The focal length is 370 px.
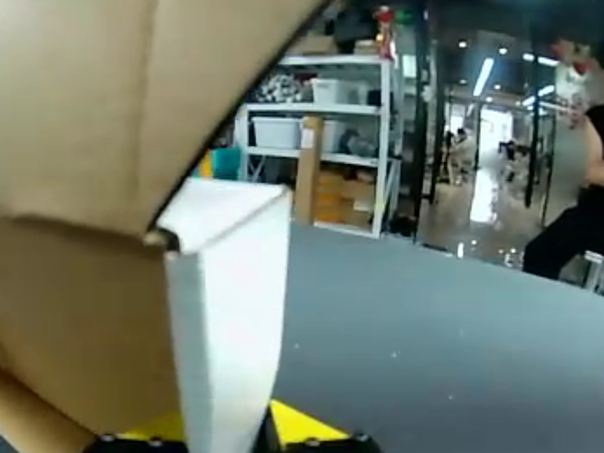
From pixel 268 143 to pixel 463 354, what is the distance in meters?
2.70

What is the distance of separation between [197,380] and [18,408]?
0.615 ft

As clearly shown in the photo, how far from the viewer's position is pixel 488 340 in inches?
10.93

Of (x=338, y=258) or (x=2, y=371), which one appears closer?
(x=2, y=371)

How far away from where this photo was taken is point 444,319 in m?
0.31

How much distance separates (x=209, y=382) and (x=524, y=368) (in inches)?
11.09

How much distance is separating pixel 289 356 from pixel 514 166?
18.160ft

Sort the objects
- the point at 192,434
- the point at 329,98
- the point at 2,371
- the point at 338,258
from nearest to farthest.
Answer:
the point at 192,434 < the point at 2,371 < the point at 338,258 < the point at 329,98

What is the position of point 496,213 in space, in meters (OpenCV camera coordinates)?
(2.490, -0.213, 4.163)

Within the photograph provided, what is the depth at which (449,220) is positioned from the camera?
12.442 feet

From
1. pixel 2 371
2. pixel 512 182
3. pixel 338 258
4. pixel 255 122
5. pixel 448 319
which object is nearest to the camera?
pixel 2 371

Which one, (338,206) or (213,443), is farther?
(338,206)

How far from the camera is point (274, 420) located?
0.09 meters

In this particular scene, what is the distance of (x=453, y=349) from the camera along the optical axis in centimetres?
26.5

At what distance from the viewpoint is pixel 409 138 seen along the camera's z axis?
9.089 feet

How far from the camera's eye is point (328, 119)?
2.65 meters

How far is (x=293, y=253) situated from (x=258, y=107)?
251.8cm

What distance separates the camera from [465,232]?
3.44 m

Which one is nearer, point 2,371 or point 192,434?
point 192,434

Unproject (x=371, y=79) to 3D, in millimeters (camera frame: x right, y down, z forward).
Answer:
(570, -1126, 2628)

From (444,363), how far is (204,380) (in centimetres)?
24.0

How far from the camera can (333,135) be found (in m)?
2.59

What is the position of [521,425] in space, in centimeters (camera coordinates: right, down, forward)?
(15.0, 12.0, 17.9)
